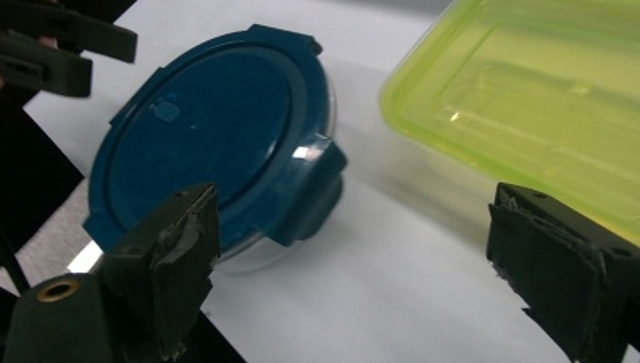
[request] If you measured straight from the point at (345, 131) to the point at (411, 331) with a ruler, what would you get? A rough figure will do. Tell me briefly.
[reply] Somewhere around 5 in.
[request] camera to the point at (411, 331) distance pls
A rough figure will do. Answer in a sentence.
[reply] I'd say 7 in.
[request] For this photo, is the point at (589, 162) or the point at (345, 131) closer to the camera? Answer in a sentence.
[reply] The point at (589, 162) is nearer the lens.
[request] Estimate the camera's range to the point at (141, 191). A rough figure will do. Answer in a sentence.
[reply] The depth is 7 in.
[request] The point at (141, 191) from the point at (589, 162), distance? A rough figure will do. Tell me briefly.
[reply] Approximately 9 in.
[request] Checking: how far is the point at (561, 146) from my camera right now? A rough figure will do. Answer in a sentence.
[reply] That's 7 in.
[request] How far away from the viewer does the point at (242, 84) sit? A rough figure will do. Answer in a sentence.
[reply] I'd estimate 7 in.
